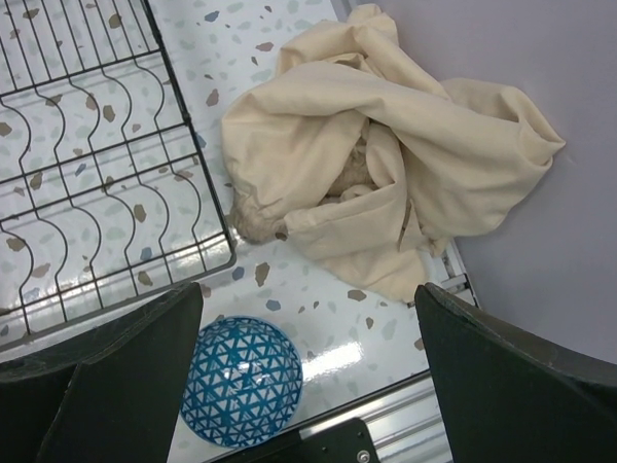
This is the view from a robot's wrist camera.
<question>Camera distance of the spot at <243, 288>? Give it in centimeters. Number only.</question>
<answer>43.8</answer>
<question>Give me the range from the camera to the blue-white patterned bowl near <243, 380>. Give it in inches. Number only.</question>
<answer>13.6</answer>
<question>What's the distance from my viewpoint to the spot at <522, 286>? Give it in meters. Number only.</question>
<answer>0.420</answer>
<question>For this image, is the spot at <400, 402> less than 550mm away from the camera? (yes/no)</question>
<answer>yes</answer>
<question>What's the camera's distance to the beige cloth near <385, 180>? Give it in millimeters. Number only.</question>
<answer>364</answer>
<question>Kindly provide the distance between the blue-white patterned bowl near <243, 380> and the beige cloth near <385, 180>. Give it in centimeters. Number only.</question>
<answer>21.5</answer>
